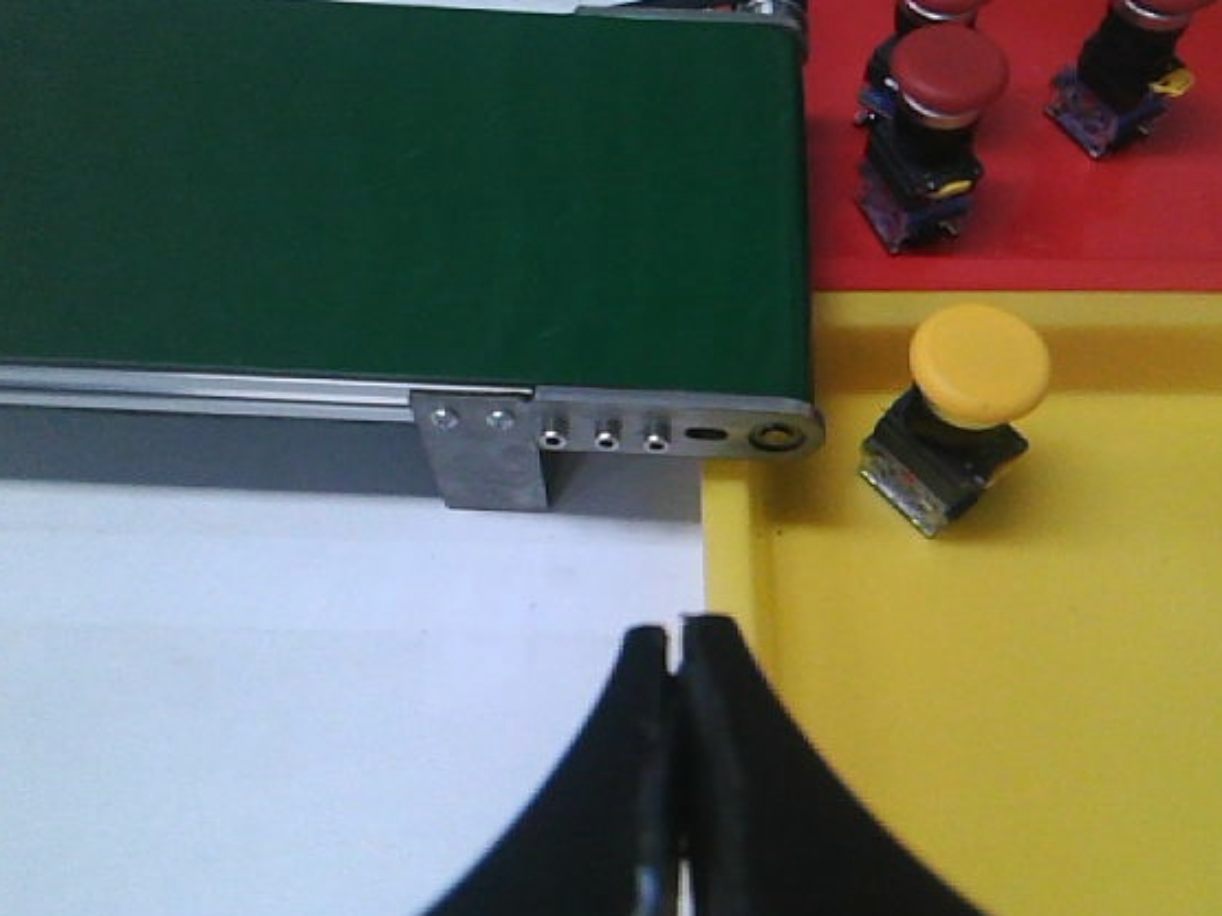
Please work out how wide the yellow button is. 3.6 centimetres
